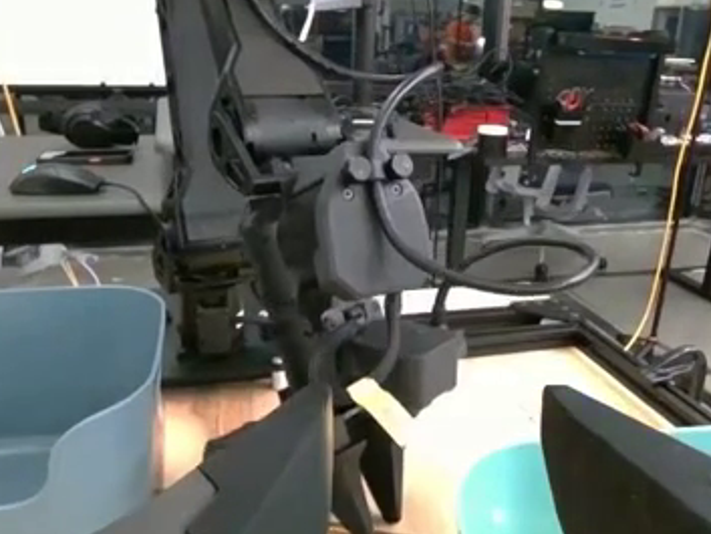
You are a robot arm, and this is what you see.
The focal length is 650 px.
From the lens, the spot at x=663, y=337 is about 271 cm away.
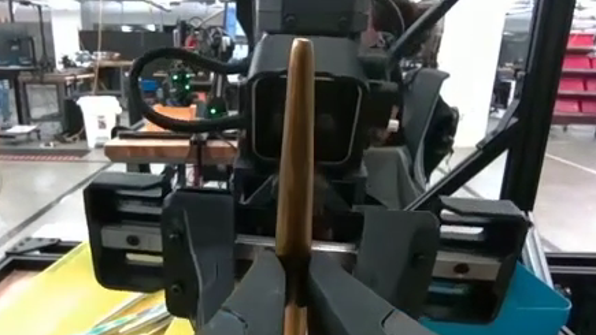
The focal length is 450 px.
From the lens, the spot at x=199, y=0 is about 494 cm away.
